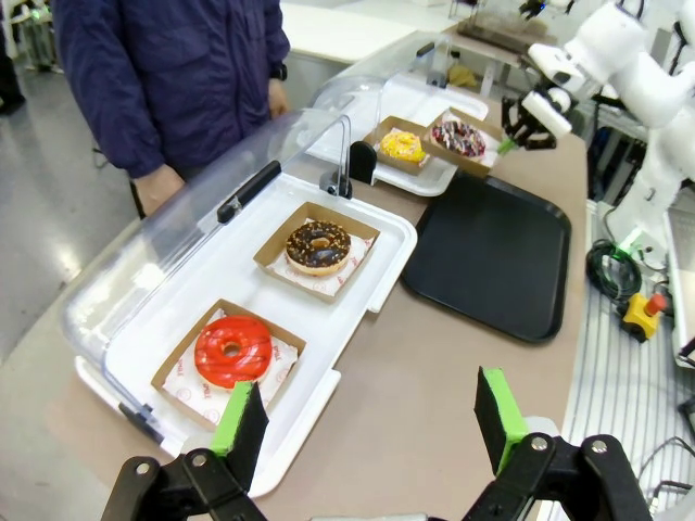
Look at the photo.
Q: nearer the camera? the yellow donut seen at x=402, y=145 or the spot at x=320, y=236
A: spot at x=320, y=236
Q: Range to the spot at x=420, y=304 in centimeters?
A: 54.0
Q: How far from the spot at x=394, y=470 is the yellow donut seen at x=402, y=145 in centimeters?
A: 56.9
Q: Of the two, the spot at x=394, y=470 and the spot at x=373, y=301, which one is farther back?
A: spot at x=373, y=301
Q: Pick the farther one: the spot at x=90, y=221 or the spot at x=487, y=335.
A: spot at x=90, y=221
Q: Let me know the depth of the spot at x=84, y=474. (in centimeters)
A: 79.8
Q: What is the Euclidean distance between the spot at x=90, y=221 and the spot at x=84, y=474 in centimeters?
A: 138.3
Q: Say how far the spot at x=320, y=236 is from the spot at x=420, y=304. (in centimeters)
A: 17.3
